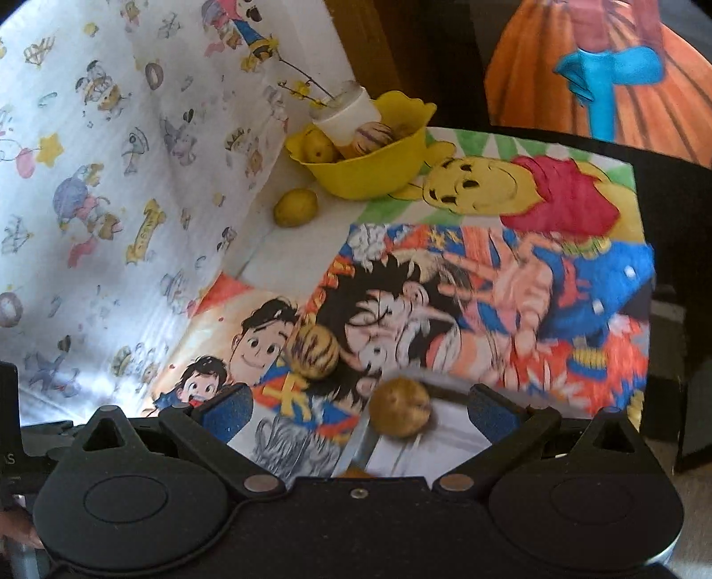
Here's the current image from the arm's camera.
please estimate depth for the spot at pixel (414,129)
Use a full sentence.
The image puts the spot at pixel (414,129) at a depth of 40.5 cm.
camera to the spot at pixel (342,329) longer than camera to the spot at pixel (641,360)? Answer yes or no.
yes
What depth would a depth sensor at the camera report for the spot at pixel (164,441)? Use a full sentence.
In camera coordinates, the spot at pixel (164,441) has a depth of 7.5 cm.
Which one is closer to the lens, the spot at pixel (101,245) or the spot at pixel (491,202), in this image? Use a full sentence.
Comparing the spot at pixel (101,245) with the spot at pixel (491,202), the nearer to the camera is the spot at pixel (101,245).
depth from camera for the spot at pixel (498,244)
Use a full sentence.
In camera coordinates, the spot at pixel (498,244) has a depth of 32.5 cm.
